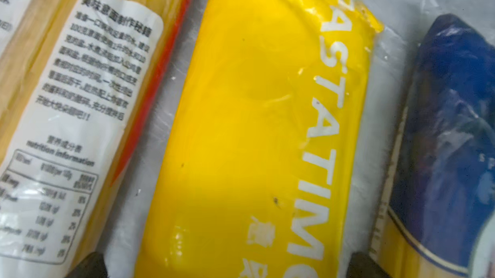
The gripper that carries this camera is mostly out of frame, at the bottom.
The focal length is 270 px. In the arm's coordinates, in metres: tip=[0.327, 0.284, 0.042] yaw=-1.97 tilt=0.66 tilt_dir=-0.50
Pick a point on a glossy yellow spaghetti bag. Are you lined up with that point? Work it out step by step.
Glossy yellow spaghetti bag: at (250, 137)
Where the gripper would land if it went straight down: (228, 266)
Error right in the picture ≈ 0.008 m
Error up in the picture ≈ 0.042 m
Picture right, in the arm's axes = (cos(yaw), sin(yaw)) = (cos(-1.97), sin(-1.97)) = (-0.389, -0.921)
Picture up, in the arm's axes = (-sin(yaw), cos(yaw)) = (0.921, -0.389)
Move = error right · picture right + error up · picture up = 0.008 · (-0.389, -0.921) + 0.042 · (0.921, -0.389) = (0.036, -0.024) m
Goal = tip + move = (0.327, 0.284) + (0.036, -0.024) = (0.363, 0.260) m
Distance to move = √(0.036² + (-0.024)²) = 0.043 m
Lined up (within 0.02 m)? 0.043 ≥ 0.02, so no
